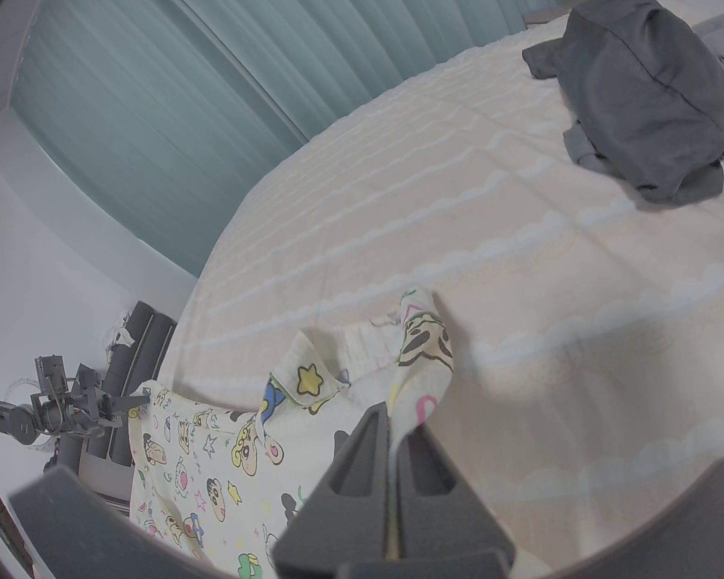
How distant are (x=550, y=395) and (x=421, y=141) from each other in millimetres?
367

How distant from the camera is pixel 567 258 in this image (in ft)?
0.395

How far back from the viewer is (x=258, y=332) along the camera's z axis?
12.01 inches

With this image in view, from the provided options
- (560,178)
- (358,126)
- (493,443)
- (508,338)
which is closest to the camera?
(493,443)

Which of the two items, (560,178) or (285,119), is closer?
(560,178)

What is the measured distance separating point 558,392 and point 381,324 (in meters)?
0.122

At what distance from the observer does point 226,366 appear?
313 millimetres

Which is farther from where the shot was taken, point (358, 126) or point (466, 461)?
point (358, 126)

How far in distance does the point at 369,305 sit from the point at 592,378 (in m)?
0.169

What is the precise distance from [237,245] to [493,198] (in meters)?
0.645

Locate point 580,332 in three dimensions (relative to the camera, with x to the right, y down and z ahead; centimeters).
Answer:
(11.9, 2.5, 9.9)

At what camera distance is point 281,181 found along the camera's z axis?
0.761 meters

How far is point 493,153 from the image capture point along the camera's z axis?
0.215 m

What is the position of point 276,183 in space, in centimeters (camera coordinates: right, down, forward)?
(-30.8, -37.1, 78.7)

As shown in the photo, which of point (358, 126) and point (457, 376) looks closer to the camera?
point (457, 376)

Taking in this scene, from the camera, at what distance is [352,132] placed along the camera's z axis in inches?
23.58

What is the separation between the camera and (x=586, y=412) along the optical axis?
0.262 ft

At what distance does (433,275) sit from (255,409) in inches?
8.80

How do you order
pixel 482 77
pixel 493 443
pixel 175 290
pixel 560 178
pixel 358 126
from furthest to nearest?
pixel 175 290 → pixel 358 126 → pixel 482 77 → pixel 560 178 → pixel 493 443

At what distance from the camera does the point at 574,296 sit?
10.9 centimetres

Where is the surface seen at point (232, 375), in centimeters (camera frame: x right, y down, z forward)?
(-17.4, 11.5, 29.2)

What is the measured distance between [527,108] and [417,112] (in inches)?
10.23

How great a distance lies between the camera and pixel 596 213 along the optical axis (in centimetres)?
11.7
